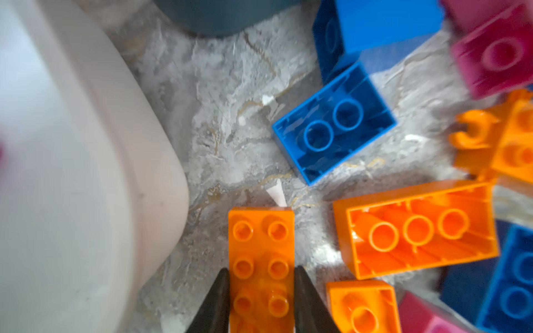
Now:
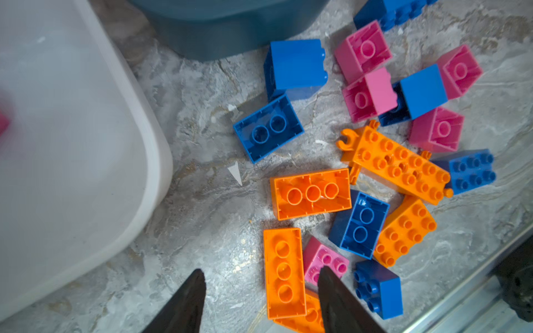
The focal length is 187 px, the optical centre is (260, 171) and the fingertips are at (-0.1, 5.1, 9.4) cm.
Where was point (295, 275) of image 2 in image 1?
out of view
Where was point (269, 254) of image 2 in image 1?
[340, 324]
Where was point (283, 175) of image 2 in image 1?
[355, 198]
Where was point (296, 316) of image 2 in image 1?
out of view
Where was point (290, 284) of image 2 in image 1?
out of view
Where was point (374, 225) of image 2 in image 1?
out of view
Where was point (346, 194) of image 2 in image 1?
[484, 230]
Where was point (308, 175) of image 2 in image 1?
[407, 199]
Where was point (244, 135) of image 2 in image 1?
[290, 138]
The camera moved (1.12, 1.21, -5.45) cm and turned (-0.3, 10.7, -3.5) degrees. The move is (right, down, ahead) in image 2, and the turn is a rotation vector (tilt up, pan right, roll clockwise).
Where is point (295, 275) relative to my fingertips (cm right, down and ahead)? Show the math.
Match in image 1: out of view, so can't triangulate
Depth by eye ≈ 16.0 cm
Right of the camera ≈ 3.0 cm
Down from the camera ≈ 8.4 cm
From the fingertips = (right, down, depth) - fingertips = (3.0, 8.4, 16.0) - (-0.1, 5.1, 9.4) = (3.1, 3.3, 6.6) cm
Between the fingers? no
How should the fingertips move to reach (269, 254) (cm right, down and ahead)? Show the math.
Match in image 1: (340, 324)
Lens distortion: small
With the camera's turn undone = (340, 324) rotated by (0.3, -10.7, 3.5) degrees = (292, 317)
Shift in y = 317 - 254 = 63 px
Pixels from centre = 317 - 171 = 146 px
Depth = (focal length * move down - pixels from centre * move ahead) / shift = (187 * 1.21 - 146 * (-5.45)) / 63 = (226.27 - (-795.7)) / 63 = 1021.97 / 63 = 16.2 cm
Right of the camera ≈ 0.8 cm
Down from the camera ≈ 6.7 cm
From the fingertips = (right, down, depth) - fingertips = (0.8, 6.7, 16.2) - (-0.1, 5.1, 9.4) = (0.9, 1.6, 6.8) cm
Between the fingers? no
